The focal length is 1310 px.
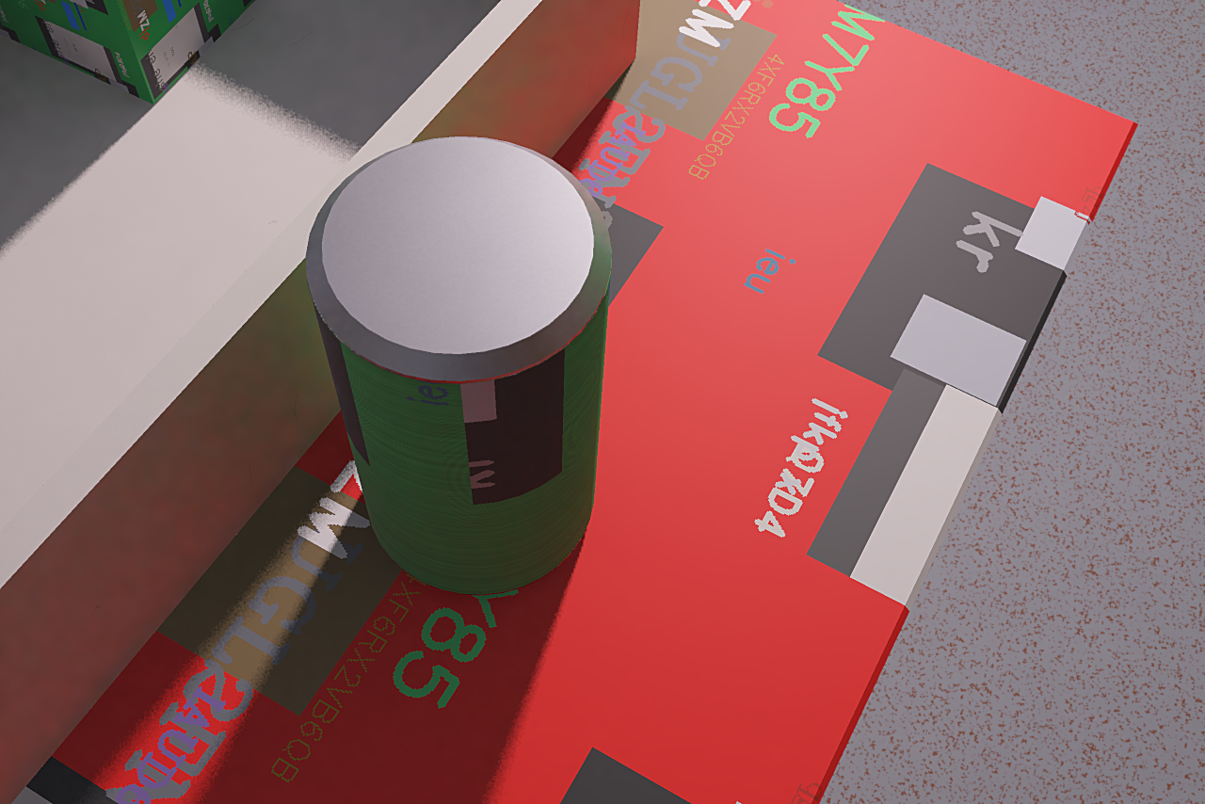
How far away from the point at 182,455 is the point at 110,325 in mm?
100

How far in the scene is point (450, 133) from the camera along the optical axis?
374 millimetres

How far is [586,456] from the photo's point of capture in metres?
0.33

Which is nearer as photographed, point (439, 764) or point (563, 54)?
point (439, 764)

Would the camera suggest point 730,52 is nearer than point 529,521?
No

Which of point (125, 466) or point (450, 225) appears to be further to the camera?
point (125, 466)

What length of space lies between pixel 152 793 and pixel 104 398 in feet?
0.40

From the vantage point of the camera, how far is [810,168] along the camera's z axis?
1.493 feet

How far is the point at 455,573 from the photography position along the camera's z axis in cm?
35.3

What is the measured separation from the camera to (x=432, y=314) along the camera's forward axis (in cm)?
27.1

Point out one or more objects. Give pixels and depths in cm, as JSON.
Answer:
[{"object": "can", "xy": [467, 354], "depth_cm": 26.6}]

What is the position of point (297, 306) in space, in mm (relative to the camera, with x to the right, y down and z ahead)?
(-80, -25, 344)

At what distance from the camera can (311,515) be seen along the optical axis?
380 mm

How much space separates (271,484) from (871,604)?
0.18 m

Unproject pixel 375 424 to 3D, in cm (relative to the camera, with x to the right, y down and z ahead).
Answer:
(-5.1, 0.5, 29.5)

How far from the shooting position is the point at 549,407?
29.0cm

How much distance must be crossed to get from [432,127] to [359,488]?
10.7cm

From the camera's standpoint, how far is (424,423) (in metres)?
0.28
